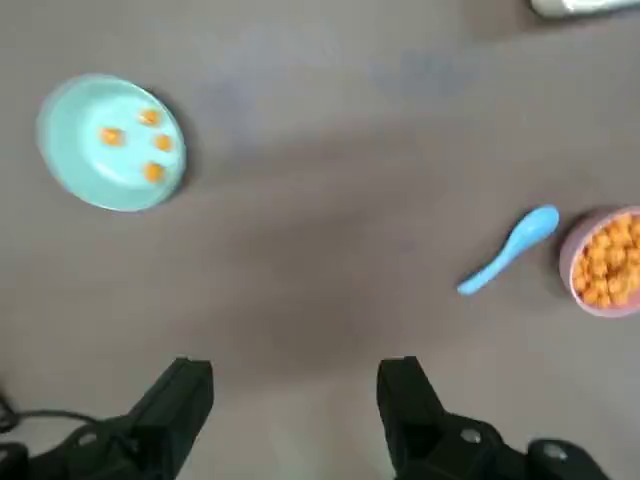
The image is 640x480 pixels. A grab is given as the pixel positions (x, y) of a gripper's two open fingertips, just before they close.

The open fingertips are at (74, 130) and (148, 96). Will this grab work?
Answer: No

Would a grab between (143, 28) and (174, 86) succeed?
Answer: No

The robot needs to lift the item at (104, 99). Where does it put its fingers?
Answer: [[93, 69], [128, 154]]

